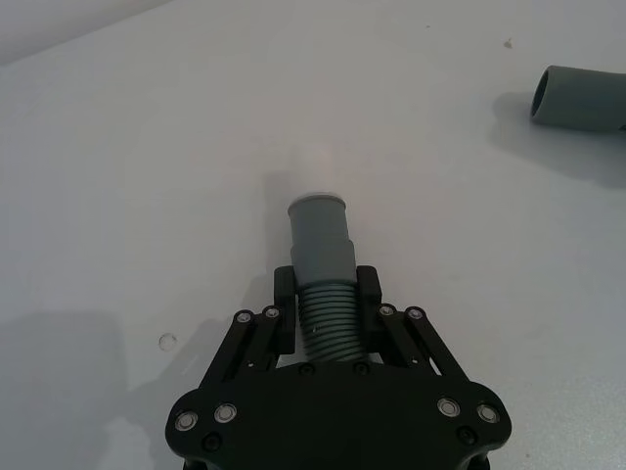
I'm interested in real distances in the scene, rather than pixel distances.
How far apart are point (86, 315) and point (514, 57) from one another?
0.294 metres

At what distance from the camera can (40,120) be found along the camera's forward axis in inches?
10.18

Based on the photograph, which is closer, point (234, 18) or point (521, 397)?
point (521, 397)

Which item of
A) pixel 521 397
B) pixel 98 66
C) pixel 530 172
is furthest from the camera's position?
pixel 98 66

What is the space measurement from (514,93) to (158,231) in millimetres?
224

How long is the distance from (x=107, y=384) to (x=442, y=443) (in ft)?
0.479

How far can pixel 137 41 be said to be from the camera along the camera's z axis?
0.955 feet

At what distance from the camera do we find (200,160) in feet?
0.756

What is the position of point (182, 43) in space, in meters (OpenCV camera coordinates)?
(-0.098, -0.145, 0.287)

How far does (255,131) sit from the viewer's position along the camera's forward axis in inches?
9.36

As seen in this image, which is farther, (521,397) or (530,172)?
(530,172)

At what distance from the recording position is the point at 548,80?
0.664 ft

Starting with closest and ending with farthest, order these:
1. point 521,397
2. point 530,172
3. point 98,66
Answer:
point 521,397 < point 530,172 < point 98,66

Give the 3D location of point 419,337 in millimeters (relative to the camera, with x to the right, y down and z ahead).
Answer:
(37, 35, 134)

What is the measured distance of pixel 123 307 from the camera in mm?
187

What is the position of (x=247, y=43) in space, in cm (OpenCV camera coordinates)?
(-4.7, -14.2, 28.2)

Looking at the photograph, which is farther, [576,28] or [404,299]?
[576,28]

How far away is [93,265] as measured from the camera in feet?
0.656

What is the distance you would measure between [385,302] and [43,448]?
156 mm

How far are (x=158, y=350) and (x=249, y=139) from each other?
13.0 cm

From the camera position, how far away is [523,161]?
207 mm

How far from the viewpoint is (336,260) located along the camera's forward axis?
15.4 centimetres

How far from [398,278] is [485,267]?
0.041m
